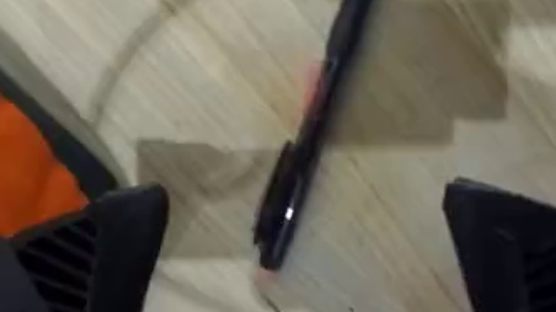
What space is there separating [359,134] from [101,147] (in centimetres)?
10.9

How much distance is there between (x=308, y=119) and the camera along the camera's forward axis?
9.59 inches

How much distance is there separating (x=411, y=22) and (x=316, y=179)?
7.4 cm

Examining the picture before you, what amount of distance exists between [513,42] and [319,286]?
0.426 feet

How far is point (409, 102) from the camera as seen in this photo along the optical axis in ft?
0.803

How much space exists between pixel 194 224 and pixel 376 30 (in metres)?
0.112

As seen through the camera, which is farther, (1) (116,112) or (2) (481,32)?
(1) (116,112)

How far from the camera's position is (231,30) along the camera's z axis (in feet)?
0.800

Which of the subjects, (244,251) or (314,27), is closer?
(314,27)

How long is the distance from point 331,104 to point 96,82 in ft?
0.319

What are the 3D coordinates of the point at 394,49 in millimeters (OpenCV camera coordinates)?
(46, -42, 240)

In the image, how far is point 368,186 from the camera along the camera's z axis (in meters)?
0.255

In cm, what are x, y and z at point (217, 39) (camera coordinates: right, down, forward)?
(-2.4, -4.7, 24.5)

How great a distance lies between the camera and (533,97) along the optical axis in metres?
0.240

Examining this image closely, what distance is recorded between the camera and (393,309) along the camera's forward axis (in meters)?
0.269

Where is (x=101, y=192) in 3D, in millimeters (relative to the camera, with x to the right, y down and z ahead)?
(-74, 15, 259)

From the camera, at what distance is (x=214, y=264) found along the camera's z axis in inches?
10.63

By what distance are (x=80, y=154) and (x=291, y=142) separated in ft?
0.290

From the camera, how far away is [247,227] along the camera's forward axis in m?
0.264

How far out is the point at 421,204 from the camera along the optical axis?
255 mm

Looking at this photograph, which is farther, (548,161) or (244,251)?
(244,251)
